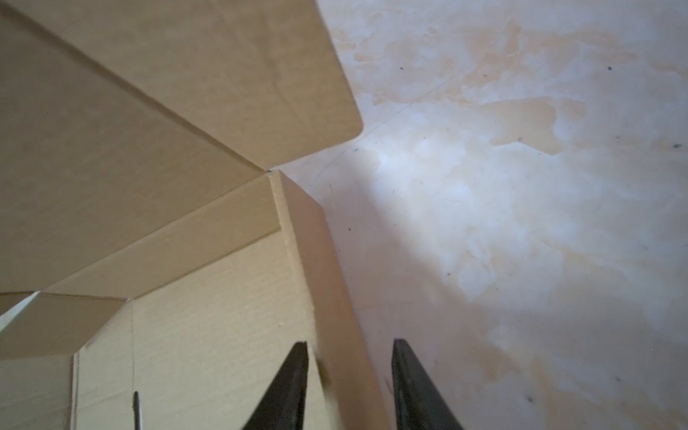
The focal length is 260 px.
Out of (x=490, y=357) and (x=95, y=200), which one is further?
(x=490, y=357)

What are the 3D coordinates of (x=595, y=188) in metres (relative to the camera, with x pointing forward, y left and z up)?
(0.115, -0.115, 0.011)

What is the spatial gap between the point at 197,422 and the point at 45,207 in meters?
0.129

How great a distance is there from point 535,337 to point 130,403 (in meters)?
0.231

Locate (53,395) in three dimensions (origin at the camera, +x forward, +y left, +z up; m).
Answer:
(0.172, 0.192, -0.112)

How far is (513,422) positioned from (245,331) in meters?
0.135

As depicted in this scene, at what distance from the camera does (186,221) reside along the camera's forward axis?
0.377 ft

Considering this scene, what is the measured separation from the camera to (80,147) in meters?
0.067

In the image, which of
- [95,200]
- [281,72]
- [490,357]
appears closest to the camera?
[281,72]

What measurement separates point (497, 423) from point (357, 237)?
9.7cm

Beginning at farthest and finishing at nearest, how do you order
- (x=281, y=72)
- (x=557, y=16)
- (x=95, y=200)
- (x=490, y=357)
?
(x=557, y=16) > (x=490, y=357) > (x=95, y=200) > (x=281, y=72)

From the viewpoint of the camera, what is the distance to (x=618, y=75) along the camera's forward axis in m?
0.123

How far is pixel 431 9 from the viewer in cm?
16.5

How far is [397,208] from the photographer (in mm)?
140

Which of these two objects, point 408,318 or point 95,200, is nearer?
point 95,200

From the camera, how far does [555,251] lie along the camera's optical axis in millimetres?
114

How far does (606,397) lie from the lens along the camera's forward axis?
0.098 meters

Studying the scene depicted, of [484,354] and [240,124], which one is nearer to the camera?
[240,124]

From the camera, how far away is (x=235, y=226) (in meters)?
0.133

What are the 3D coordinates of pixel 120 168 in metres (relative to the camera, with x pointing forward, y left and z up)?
(0.077, 0.067, 0.013)

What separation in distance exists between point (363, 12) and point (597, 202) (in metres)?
0.177

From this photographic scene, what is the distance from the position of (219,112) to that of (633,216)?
16.4 centimetres

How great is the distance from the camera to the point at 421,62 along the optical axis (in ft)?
0.517
